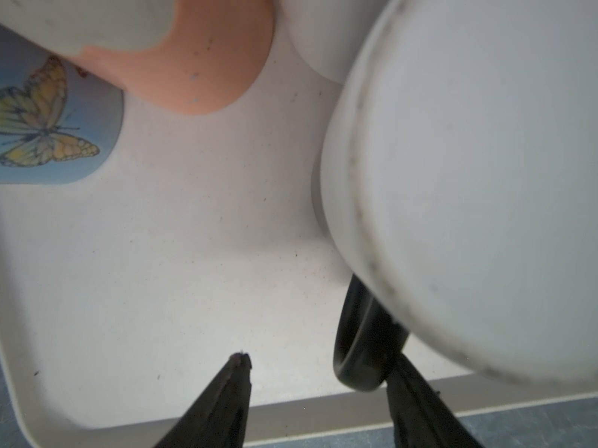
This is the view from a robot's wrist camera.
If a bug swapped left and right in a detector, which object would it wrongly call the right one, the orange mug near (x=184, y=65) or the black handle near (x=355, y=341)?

the orange mug

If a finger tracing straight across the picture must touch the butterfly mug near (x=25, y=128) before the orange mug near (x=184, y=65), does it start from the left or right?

left

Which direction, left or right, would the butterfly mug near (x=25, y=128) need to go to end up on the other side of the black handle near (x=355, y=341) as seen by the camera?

right

